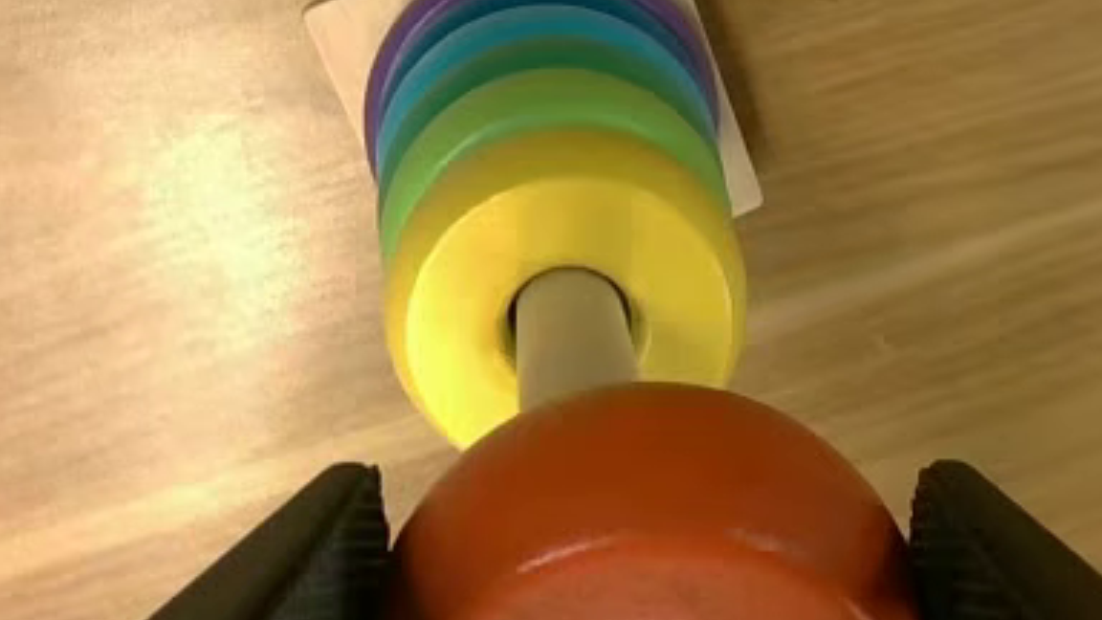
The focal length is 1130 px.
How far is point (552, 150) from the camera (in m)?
0.146
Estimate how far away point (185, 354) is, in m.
0.288
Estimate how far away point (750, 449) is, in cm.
8.2
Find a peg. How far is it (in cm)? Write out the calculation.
Location: (572, 343)
Edges: (514, 345), (627, 323)
Span in pixels = sqrt((627 - 514)**2 + (345 - 323)**2) = 115 px
Physical span ~ 1.4 cm
Depth = focal length * physical span / span in pixels = 1130 * 1.4 / 115 = 13.8 cm
